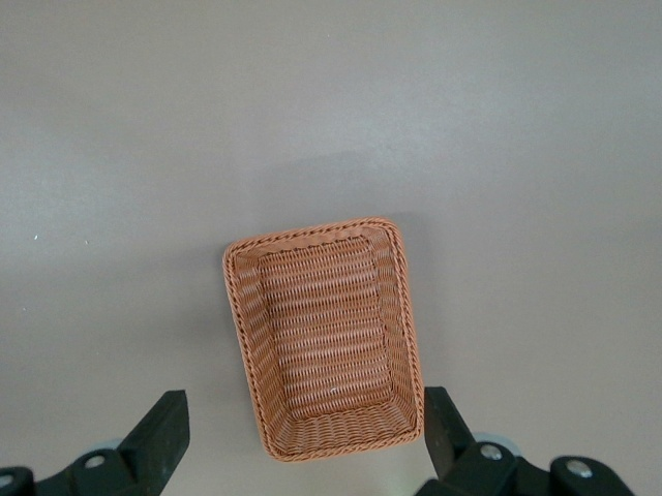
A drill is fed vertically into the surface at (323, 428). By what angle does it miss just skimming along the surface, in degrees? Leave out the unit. 29
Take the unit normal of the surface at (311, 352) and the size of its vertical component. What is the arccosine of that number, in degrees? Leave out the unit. 1
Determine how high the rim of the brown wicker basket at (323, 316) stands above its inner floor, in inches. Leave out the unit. 2.1
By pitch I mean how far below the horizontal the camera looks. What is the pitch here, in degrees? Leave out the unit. 81
